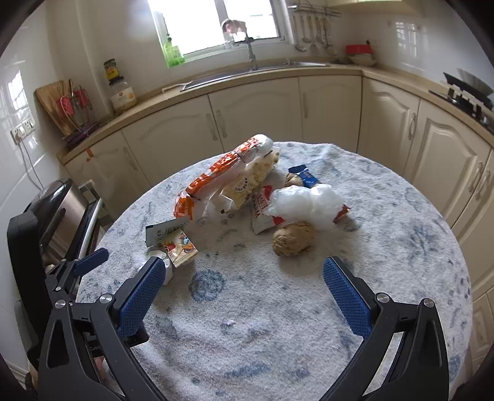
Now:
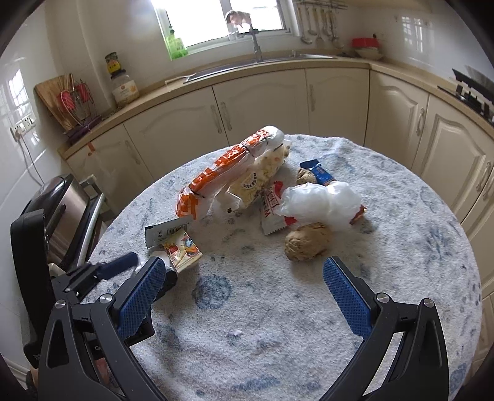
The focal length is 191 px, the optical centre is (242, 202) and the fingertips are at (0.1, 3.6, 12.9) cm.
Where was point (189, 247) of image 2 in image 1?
[186, 245]
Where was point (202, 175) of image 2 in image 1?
[198, 180]
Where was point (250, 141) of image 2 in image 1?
[242, 148]
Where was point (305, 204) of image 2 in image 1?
[290, 205]
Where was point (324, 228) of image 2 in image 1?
[308, 226]
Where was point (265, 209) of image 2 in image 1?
[255, 211]
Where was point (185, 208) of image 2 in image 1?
[182, 210]
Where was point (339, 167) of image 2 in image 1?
[326, 171]
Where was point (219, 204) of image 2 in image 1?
[213, 207]
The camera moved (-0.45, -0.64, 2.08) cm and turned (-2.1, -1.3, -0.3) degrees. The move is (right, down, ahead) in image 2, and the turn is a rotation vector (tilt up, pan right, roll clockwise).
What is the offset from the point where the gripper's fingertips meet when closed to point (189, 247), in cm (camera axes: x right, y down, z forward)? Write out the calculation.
Match in image 1: (186, 245)
Lens distortion: small
Without the rotation = (186, 245) rotated by (2.1, 1.3, 0.3) degrees = (191, 237)
Shift in y = 237 - 247 = -10 px
Pixels from centre = 237 - 202 = 35 px
Depth = (focal length * move down - pixels from centre * move ahead) / shift = (191 * (-0.64) - 35 * 2.08) / (-10) = (-122.24 - 72.8) / (-10) = -195.04 / (-10) = 19.5 cm
Right of the camera ~ -5.7 cm
Down from the camera ~ 4.8 cm
From the fingertips = (right, down, depth) - fingertips = (-5.7, 4.8, 19.5) - (0.1, 3.6, 12.9) = (-5.8, 1.2, 6.6) cm
Between the fingers? no
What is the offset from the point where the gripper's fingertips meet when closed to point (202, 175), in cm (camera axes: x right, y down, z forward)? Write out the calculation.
Match in image 1: (198, 180)
Lens distortion: small
Without the rotation = (198, 180) rotated by (2.1, 1.3, 0.3) degrees = (202, 173)
Shift in y = 173 - 175 = -2 px, too small to triangulate
Estimated depth ~ 21.8 cm
Right of the camera ~ -4.7 cm
Down from the camera ~ -3.2 cm
From the fingertips = (right, down, depth) - fingertips = (-4.7, -3.2, 21.8) - (0.1, 3.6, 12.9) = (-4.8, -6.8, 8.9) cm
Between the fingers? no
